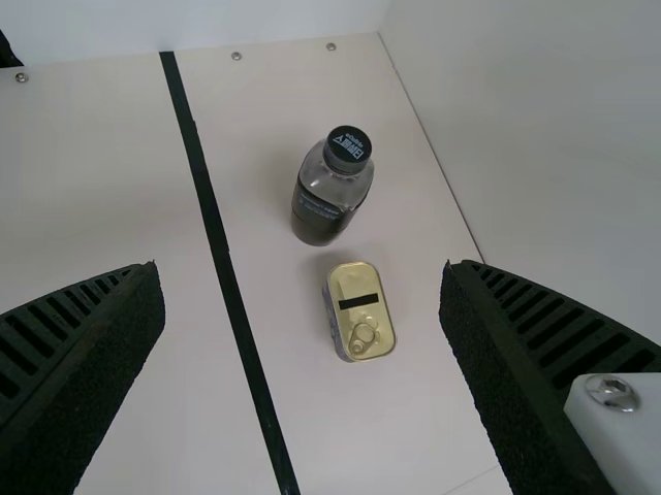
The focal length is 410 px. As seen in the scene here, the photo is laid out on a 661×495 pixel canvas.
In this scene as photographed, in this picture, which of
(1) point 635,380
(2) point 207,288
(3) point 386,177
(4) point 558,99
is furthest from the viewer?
(3) point 386,177

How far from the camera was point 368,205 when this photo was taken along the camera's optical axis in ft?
1.680

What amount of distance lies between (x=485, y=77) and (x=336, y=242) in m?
0.250

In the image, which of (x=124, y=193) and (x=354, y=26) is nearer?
(x=124, y=193)

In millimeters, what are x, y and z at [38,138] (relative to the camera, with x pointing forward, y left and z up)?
(455, 332, 123)

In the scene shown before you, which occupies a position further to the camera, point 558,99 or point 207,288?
point 207,288

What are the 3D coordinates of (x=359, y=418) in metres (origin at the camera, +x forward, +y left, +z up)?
(0.422, -0.030, -0.179)

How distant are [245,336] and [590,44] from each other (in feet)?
1.354

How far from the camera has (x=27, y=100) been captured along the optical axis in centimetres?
46.8

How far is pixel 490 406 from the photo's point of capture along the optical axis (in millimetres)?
83

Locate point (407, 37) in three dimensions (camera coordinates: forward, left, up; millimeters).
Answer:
(560, -106, 291)

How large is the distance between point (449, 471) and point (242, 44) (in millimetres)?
591

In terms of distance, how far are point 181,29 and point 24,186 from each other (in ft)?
0.870

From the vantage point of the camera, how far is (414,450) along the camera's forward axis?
1.382ft

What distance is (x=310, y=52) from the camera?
58.1cm

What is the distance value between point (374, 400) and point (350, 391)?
28 millimetres

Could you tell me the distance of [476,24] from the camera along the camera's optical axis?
0.441m

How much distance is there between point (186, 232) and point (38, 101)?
23.9 cm

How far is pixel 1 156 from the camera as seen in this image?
440 mm

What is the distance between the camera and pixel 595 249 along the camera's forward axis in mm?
373

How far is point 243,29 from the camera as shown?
54.1cm

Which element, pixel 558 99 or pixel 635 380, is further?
pixel 558 99

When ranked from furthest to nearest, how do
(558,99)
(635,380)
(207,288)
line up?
(207,288)
(558,99)
(635,380)
